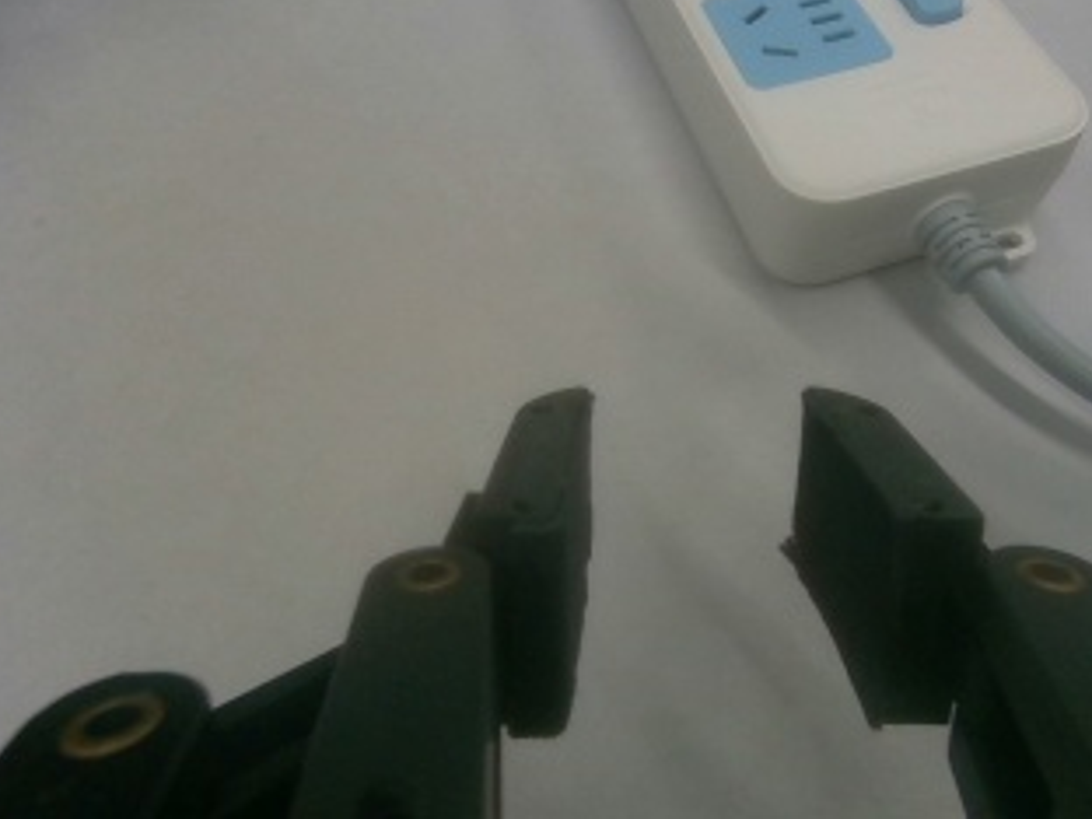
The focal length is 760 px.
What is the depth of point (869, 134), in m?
0.155
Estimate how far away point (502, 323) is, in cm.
17.2
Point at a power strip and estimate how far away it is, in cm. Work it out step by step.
Pixel: (873, 96)
Endpoints: (694, 131), (1079, 131)
Size in the image = 1079 - 694 = 385 px
Physical size ~ 8.2 cm
Distance = focal length * physical size / size in the image = 760 * 8.2 / 385 = 16.2 cm
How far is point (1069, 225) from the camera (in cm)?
17.9
